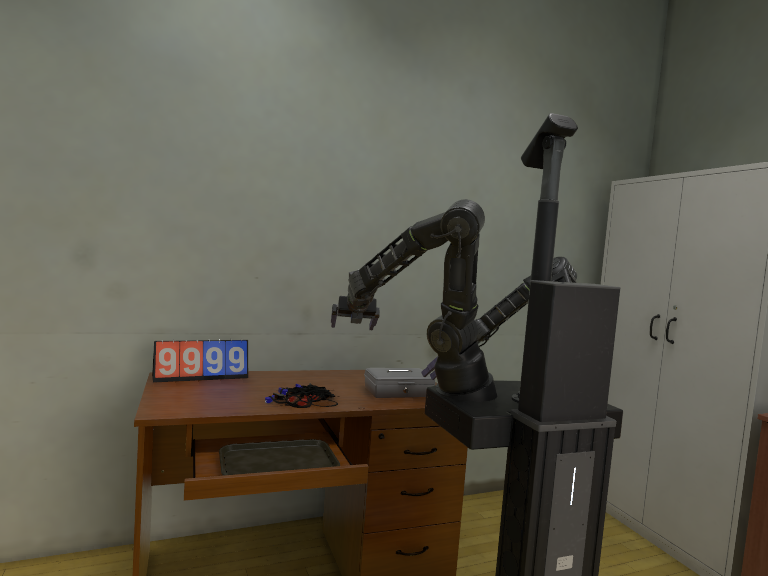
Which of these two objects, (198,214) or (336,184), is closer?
(198,214)

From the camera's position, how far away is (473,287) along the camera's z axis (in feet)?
4.28

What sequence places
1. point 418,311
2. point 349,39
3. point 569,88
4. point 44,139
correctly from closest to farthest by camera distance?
point 44,139
point 349,39
point 418,311
point 569,88

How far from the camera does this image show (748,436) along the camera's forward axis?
2.09 m

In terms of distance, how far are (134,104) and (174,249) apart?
58.5 cm

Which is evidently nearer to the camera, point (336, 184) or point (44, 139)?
point (44, 139)

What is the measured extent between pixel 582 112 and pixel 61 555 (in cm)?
330.3

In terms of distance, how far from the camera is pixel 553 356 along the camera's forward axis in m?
1.16

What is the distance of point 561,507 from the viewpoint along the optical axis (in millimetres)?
1192

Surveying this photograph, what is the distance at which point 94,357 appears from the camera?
2052mm

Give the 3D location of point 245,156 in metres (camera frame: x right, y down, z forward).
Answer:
(-0.596, -0.566, 2.204)

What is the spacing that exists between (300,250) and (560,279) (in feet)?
3.86

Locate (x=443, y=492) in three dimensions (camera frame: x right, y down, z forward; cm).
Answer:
(22.7, 78.0, 195.2)

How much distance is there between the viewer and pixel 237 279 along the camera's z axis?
88.28 inches

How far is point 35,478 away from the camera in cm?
201.3

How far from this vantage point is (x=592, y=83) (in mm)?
2911

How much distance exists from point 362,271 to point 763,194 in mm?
1779

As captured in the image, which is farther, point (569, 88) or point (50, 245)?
point (569, 88)

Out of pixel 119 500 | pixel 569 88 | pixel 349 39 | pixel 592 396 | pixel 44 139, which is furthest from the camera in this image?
pixel 569 88

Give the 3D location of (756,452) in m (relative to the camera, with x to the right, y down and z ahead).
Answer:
(1.535, 0.678, 2.110)

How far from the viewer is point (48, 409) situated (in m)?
2.01

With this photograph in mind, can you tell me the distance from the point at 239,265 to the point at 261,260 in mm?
98

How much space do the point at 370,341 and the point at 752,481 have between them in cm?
172.9
